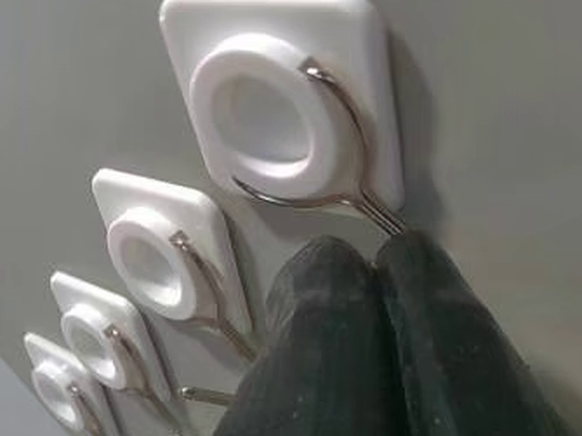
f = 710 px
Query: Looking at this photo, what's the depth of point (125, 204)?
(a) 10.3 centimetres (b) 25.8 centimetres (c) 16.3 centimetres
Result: c
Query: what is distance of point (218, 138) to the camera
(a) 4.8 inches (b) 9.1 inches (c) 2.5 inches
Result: a
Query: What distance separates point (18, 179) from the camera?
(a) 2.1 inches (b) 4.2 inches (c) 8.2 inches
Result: c
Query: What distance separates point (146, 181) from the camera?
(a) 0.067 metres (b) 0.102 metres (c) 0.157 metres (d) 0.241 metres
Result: c
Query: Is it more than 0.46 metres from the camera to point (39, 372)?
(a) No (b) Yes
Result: a
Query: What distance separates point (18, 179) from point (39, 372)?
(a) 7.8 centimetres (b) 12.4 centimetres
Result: a
